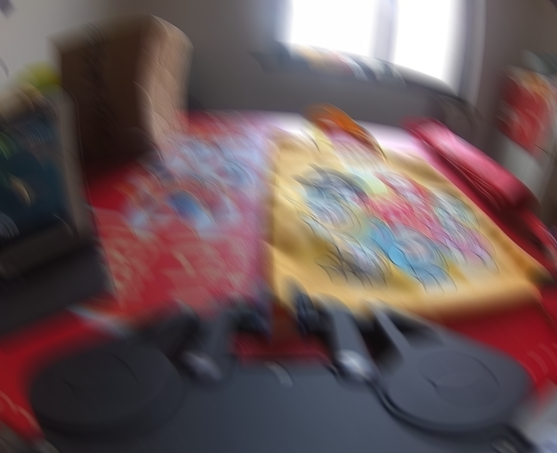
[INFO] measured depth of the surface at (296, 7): 116.0 cm
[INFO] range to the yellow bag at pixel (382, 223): 29.0 cm
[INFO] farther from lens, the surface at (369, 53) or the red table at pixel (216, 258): the surface at (369, 53)
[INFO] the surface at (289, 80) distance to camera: 132.6 cm
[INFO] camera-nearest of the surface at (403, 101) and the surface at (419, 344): the surface at (419, 344)
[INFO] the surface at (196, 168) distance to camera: 39.5 cm
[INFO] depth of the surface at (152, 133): 39.8 cm
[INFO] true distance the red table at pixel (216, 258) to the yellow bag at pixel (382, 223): 19.2 cm
